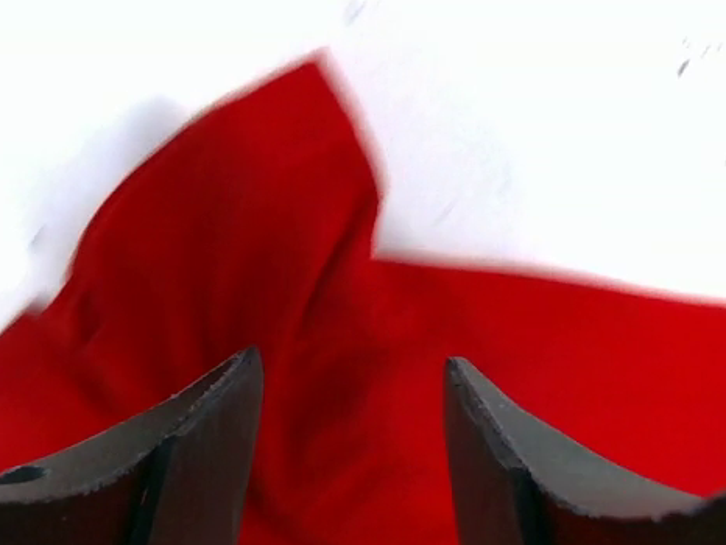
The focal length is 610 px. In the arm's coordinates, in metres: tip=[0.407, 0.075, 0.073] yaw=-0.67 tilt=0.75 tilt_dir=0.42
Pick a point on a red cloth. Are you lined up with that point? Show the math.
Red cloth: at (229, 245)
Where the gripper would land if it went straight down: (291, 314)
Gap right in the picture: about -0.019 m
Gap up in the picture: about 0.024 m
Picture right, in the arm's axes = (cos(yaw), sin(yaw)) = (cos(-0.67), sin(-0.67)) = (0.784, -0.621)
Picture up, in the arm's axes = (-sin(yaw), cos(yaw)) = (0.621, 0.784)
Move = gap right * picture right + gap up * picture up = -0.019 * (0.784, -0.621) + 0.024 * (0.621, 0.784) = (0.000, 0.031) m
Target = tip + move = (0.407, 0.075) + (0.000, 0.031) = (0.407, 0.106) m
Distance to move = sqrt(0.000^2 + 0.031^2) = 0.031 m
Lined up (within 0.02 m)? 0.031 >= 0.02, so no
